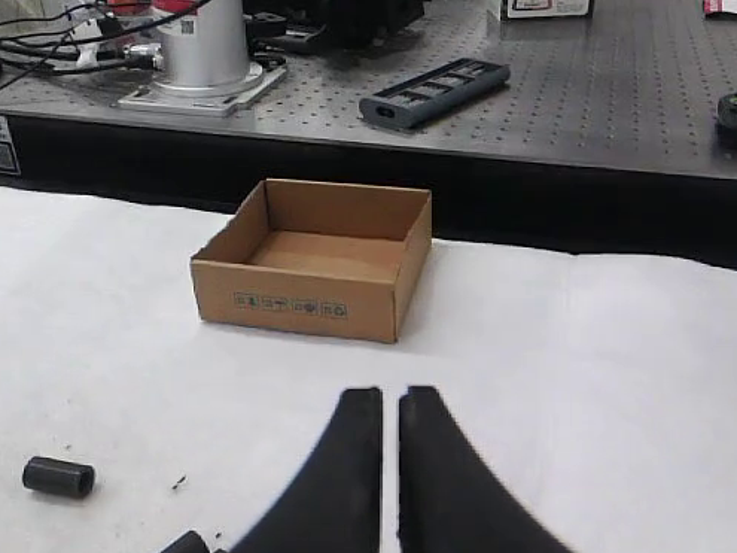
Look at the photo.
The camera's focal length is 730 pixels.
Prompt: In terms of distance to the camera, which is greater: the surface at (410, 43) or the surface at (566, 273)?
Response: the surface at (410, 43)

Prompt: i need the depth for the surface at (684, 108)
Give it in mm. Roughly is fine. Write numbers in words.
Response: seven hundred forty millimetres

Prompt: Can you tell how far the surface at (419, 292) is from the camera in mm? Roughly is fine. Write numbers in words.
Response: five hundred sixty-five millimetres

Prompt: So how far away from us is the surface at (292, 343) in this picture in mm? Roughly is fine. Write numbers in words.
Response: five hundred twenty millimetres

Prompt: Tell me the distance from the camera to the surface at (450, 330). Give it in mm. Roughly is fine. Write numbers in words.
Response: five hundred twenty-four millimetres

Prompt: How far does the surface at (684, 108) sit from the surface at (292, 343) in mm? Roughly is fine. Write numbers in words.
Response: four hundred ninety-one millimetres

Prompt: What is the distance between the surface at (566, 273) and the surface at (410, 43), measured point to point in mm? Roughly is fine. Write numbers in words.
Response: five hundred three millimetres

Prompt: What depth does the camera see the surface at (648, 327) at in mm? Roughly is fine. Write numbers in words.
Response: five hundred nineteen millimetres

